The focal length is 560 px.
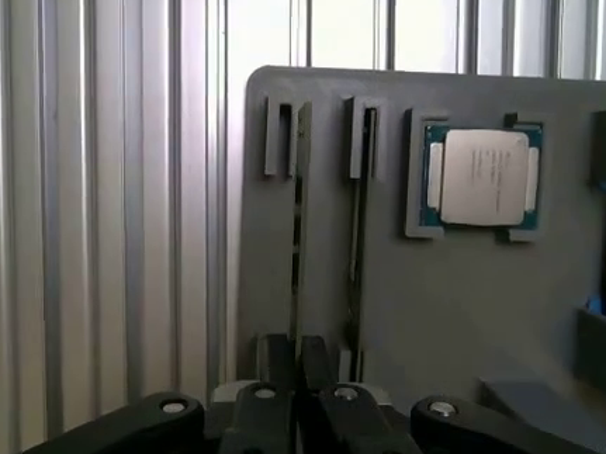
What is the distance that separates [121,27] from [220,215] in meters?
0.101

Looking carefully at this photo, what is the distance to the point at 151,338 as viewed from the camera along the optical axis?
0.265m

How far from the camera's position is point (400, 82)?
0.255m

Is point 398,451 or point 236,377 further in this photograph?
point 236,377

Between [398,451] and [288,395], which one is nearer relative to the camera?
[398,451]

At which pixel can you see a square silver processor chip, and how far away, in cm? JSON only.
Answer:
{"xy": [482, 176], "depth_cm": 24.8}

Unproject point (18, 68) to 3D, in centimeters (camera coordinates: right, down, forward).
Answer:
(-13.5, -7.5, 24.6)

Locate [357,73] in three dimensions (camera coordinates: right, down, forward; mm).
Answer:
(25, -70, 253)

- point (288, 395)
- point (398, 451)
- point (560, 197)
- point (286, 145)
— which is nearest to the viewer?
point (398, 451)

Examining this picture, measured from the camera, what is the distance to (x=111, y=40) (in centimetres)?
25.0

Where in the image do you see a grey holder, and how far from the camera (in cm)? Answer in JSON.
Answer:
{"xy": [474, 314], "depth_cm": 26.9}

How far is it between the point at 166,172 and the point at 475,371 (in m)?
0.173

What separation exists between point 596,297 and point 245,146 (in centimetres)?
17.8

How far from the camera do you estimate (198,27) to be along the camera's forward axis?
0.253 meters

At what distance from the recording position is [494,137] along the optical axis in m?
0.246

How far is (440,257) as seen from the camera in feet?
0.867

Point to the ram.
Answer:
(297, 256)

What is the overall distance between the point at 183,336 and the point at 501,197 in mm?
159

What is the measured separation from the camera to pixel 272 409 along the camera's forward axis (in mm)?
106

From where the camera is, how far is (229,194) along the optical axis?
0.261 metres
